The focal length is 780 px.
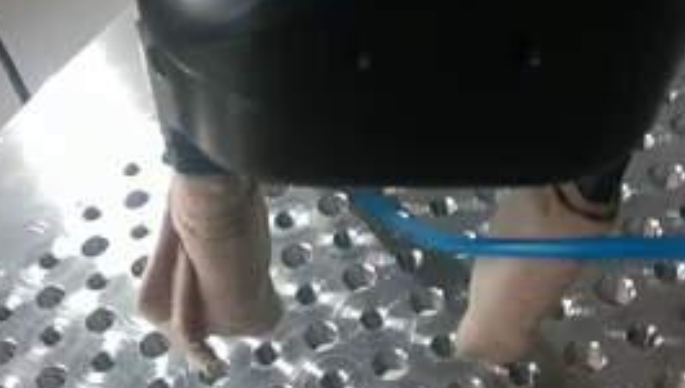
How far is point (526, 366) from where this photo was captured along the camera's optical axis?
18.0 centimetres

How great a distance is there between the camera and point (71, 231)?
0.786 ft

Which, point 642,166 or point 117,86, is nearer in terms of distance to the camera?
point 642,166

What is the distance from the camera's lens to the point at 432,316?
0.637 ft

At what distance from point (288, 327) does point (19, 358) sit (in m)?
0.07

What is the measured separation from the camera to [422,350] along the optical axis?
18.8 centimetres

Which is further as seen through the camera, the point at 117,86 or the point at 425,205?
the point at 117,86

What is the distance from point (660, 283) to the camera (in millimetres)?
188

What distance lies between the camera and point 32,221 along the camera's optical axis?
0.25m

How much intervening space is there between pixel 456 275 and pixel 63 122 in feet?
0.51

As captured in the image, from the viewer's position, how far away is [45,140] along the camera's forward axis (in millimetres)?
272

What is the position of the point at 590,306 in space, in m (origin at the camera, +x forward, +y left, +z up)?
(0.187, -0.059, -0.027)

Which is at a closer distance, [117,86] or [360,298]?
[360,298]

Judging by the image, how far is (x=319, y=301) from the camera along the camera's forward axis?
20.4cm

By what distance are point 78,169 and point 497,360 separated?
15.6 cm

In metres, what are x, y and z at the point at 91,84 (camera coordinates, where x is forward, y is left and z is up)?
(0.288, 0.091, 0.040)

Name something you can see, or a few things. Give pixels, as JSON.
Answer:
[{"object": "blue cable", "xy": [575, 247]}]

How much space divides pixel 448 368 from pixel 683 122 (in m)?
0.10
